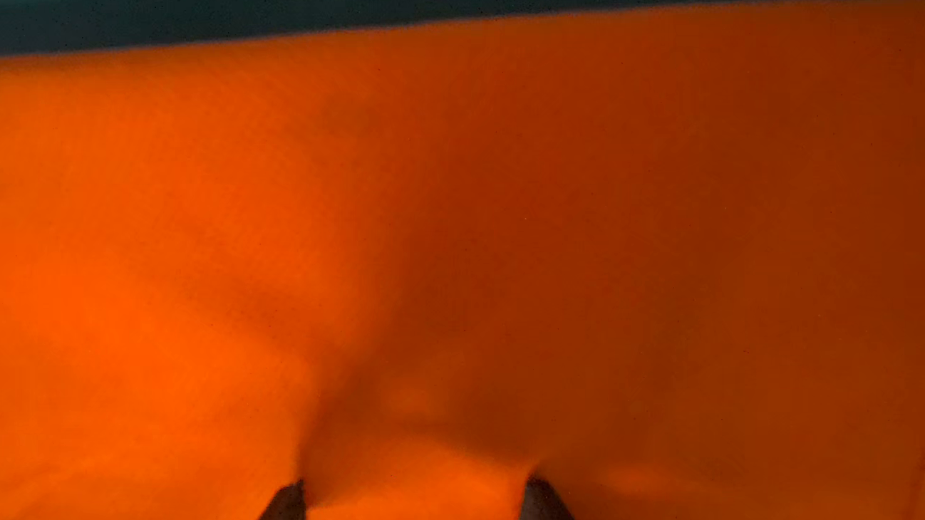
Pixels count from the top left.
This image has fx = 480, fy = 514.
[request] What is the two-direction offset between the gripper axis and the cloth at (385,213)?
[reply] 0.2 centimeters left and 5.6 centimeters up
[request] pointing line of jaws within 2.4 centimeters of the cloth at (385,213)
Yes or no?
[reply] No
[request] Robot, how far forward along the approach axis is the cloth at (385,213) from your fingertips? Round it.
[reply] Roughly 1 centimeter
